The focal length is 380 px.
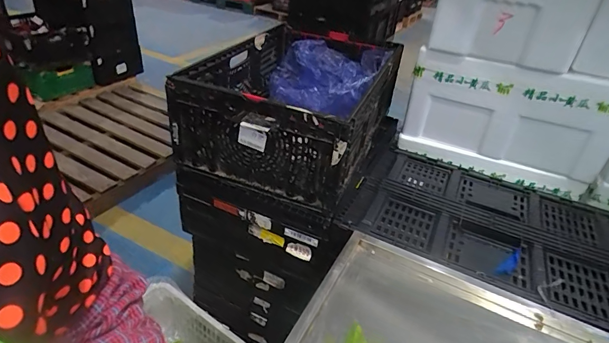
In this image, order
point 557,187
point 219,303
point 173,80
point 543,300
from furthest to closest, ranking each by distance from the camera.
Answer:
point 219,303 → point 557,187 → point 173,80 → point 543,300

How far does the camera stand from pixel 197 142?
85.8 centimetres

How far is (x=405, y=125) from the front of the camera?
1242mm

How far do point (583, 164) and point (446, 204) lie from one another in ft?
1.157

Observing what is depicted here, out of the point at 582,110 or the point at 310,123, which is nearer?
the point at 310,123

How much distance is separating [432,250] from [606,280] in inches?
12.62

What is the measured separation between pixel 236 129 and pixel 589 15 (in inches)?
27.39

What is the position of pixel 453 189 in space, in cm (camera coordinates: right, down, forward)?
(37.9, 4.5, 97.4)

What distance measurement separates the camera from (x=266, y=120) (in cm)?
75.2

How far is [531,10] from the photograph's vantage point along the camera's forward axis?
0.817 metres

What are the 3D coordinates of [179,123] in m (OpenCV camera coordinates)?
(-0.272, -0.105, 0.834)

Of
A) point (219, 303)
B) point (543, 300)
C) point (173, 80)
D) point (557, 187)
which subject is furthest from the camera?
point (219, 303)

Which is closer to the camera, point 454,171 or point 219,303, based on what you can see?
point 454,171

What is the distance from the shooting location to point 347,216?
799mm

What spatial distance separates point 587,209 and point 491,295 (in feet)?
1.475

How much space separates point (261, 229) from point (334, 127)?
321 millimetres

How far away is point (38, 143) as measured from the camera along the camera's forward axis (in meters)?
0.211

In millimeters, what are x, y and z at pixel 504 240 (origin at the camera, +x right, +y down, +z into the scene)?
(412, 142, 792)

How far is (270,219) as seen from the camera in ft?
2.762

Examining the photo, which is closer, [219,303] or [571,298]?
[571,298]

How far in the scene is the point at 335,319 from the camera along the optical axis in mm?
602

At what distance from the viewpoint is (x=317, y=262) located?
0.839 metres

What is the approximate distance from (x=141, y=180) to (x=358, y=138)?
1.691m
